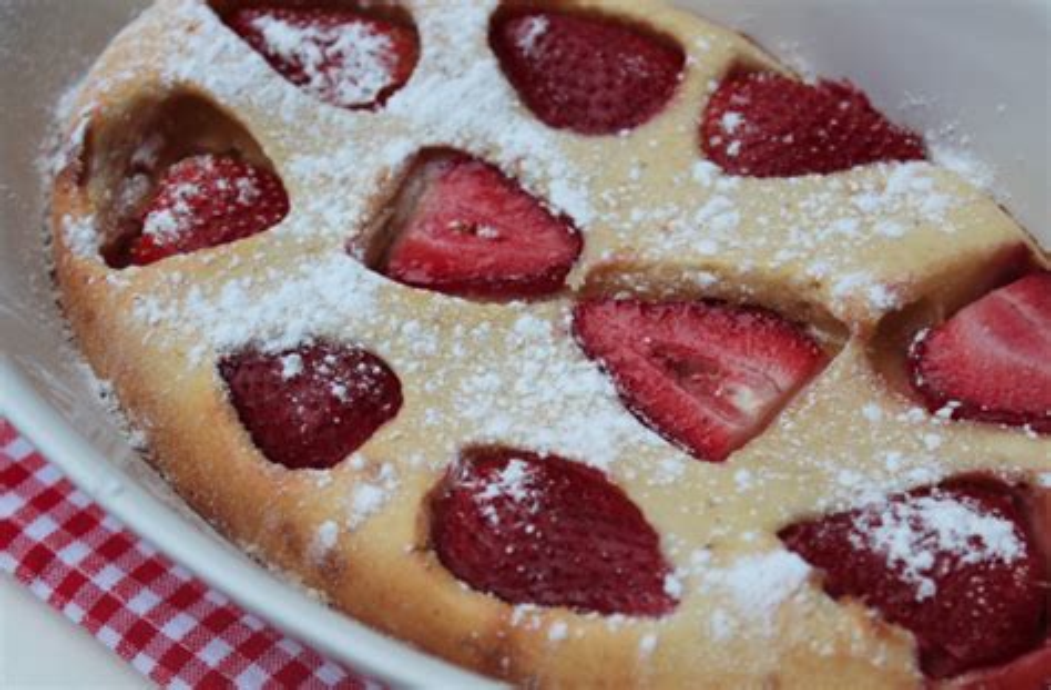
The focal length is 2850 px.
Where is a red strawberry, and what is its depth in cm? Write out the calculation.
Position in the image: (699, 367)
Edges: (577, 338), (801, 387)
Size in the image = √((801 - 577)² + (387 - 338)²) = 229 px
Actual size ≈ 3.2 cm
Depth = focal length · actual size / size in the image = 2850 · 3.2 / 229 = 39.8 cm
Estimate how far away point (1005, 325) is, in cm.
39.8
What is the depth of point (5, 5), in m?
0.465
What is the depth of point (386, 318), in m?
0.409
